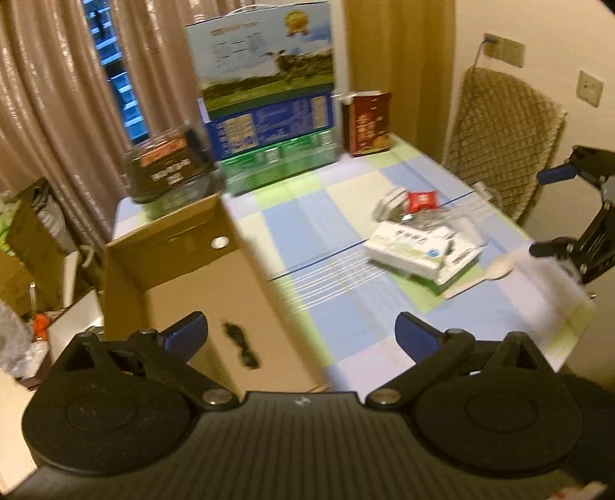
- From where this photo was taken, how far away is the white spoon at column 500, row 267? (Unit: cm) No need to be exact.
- It's 42 cm away.
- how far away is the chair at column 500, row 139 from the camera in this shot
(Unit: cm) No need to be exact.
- Around 79 cm.
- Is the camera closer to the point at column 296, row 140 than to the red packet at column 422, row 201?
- No
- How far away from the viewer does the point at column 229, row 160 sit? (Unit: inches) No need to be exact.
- Around 23 in.
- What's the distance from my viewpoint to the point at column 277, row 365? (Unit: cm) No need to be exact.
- Around 37 cm.
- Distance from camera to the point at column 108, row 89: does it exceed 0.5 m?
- Yes
